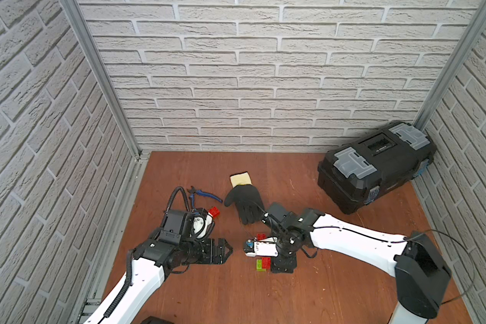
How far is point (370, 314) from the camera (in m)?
0.823
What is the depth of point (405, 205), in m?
1.067
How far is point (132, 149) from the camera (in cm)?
122.8
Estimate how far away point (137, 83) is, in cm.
101.5
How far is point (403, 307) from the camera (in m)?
0.504
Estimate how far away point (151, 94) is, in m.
1.052
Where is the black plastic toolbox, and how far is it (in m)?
(355, 173), 0.925 m
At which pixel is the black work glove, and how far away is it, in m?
(245, 196), 1.079 m
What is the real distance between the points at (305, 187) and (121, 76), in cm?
79.7
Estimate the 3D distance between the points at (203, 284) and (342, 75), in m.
0.854
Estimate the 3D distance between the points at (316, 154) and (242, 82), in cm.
45.4
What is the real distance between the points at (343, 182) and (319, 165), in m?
0.129
